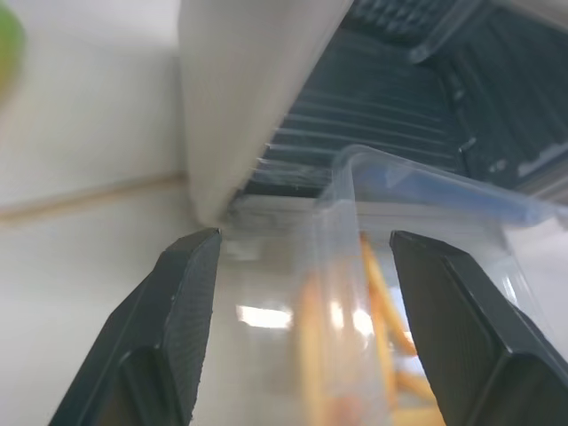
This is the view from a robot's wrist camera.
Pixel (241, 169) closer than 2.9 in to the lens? No.
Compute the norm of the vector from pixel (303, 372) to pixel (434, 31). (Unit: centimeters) A straight line from pixel (303, 372) to pixel (434, 31) would be 33.3 cm long.
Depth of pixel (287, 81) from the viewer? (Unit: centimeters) Measured from the camera, pixel (287, 81) is 11.9 cm away.
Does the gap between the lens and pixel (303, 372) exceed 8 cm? Yes.
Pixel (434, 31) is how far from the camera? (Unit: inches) From where the picture was taken, pixel (434, 31) is about 13.3 in away.
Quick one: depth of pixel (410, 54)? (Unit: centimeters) Pixel (410, 54) appears at a camera distance of 35.0 cm.
